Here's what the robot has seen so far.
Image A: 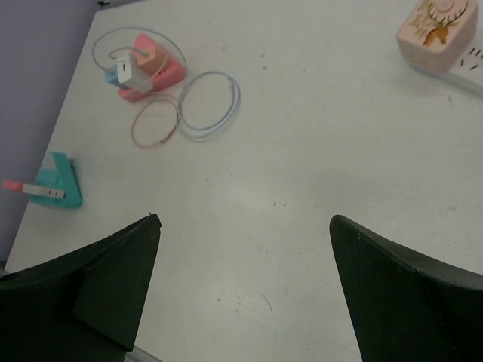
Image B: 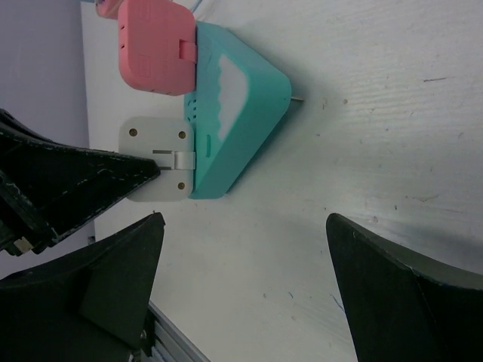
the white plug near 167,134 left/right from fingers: Left 5.9 cm.
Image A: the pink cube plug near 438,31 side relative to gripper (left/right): Right.
